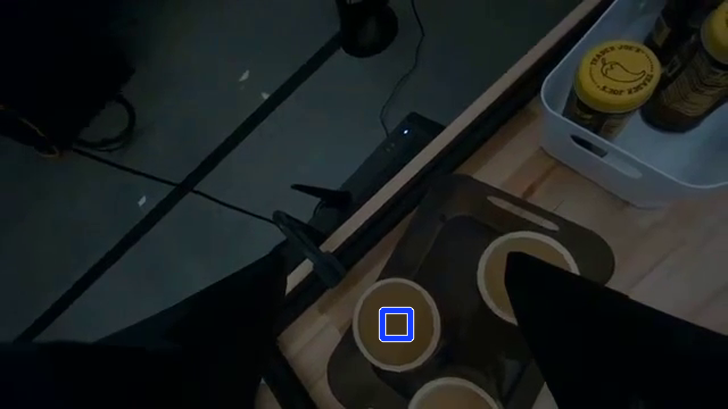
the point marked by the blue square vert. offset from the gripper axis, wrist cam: Down by 0.097 m
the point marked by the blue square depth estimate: 0.238 m
